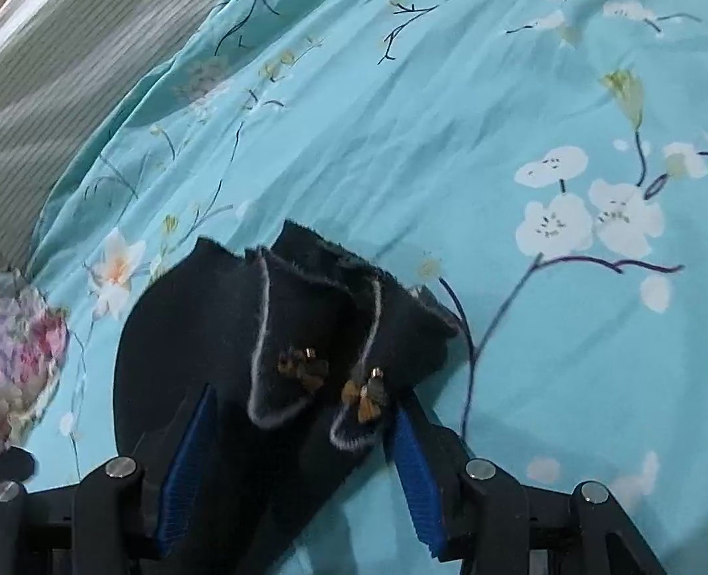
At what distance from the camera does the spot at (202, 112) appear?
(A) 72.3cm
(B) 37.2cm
(B) 37.2cm
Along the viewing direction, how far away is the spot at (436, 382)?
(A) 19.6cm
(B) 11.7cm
(B) 11.7cm
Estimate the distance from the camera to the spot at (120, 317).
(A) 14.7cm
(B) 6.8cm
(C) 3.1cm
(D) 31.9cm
(D) 31.9cm
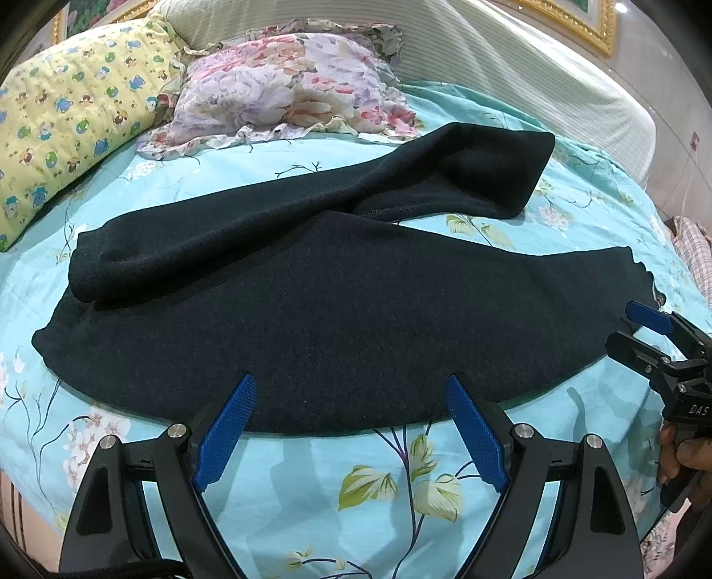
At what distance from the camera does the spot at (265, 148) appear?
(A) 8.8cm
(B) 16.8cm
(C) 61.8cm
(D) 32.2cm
(D) 32.2cm
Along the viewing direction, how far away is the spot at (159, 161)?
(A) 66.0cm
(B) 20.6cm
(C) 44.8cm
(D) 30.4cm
(D) 30.4cm
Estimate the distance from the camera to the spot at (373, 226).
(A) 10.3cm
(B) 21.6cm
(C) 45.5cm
(B) 21.6cm
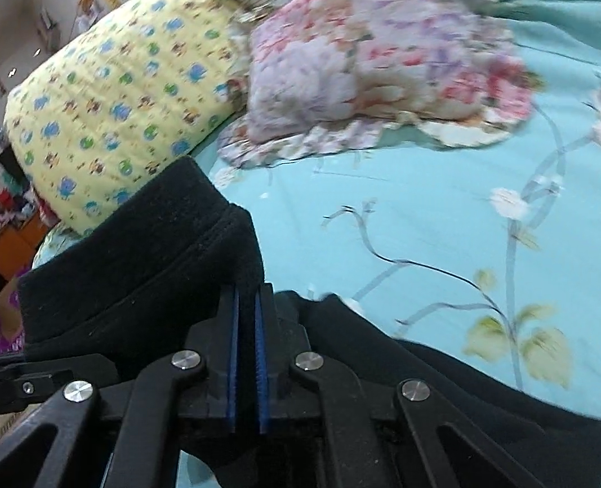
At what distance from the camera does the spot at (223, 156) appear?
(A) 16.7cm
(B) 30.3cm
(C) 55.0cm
(C) 55.0cm
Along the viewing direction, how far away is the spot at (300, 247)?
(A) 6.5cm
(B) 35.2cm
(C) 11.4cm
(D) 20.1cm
(B) 35.2cm
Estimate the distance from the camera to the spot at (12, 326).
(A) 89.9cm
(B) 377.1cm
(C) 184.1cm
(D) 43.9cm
(C) 184.1cm
